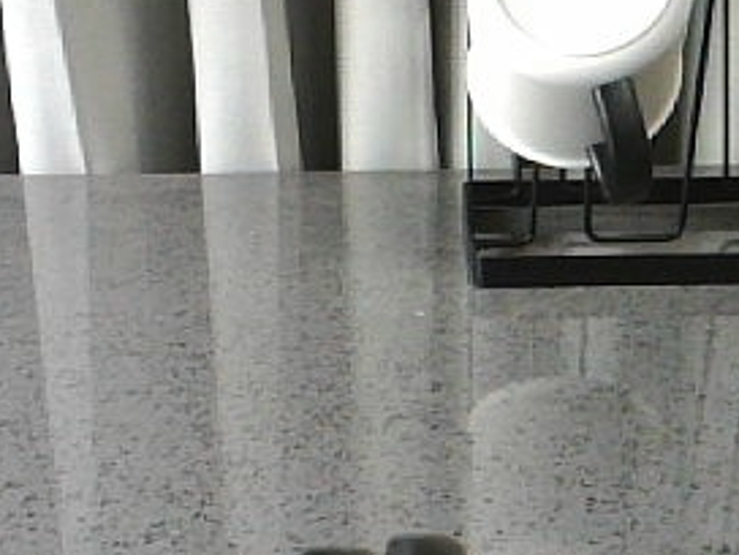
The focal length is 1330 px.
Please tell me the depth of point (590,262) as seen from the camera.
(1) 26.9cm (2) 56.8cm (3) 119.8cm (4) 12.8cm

2

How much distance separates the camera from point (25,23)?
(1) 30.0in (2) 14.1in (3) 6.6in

1

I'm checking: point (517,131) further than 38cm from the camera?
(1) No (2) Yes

2

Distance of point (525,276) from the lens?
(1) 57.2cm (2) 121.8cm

1

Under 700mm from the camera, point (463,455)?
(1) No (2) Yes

2

